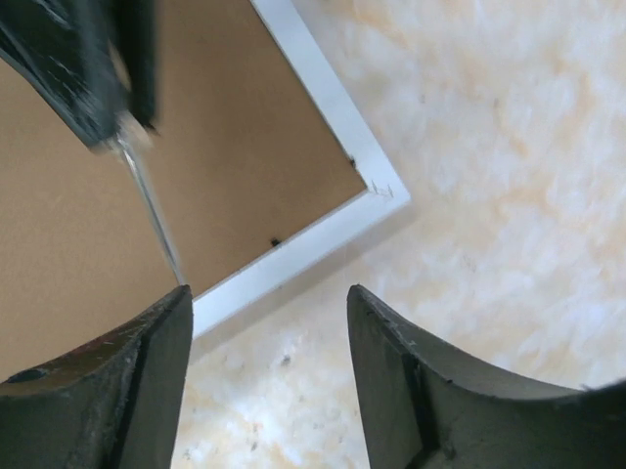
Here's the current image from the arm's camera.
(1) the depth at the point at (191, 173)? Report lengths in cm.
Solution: 22.9 cm.
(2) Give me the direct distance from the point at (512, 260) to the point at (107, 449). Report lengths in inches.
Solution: 10.2 in.
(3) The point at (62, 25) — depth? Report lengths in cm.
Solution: 10.8 cm.
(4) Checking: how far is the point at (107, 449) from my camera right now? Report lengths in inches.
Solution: 2.8 in.
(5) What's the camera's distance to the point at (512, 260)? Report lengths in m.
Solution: 0.274 m.
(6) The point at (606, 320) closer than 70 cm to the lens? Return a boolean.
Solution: True
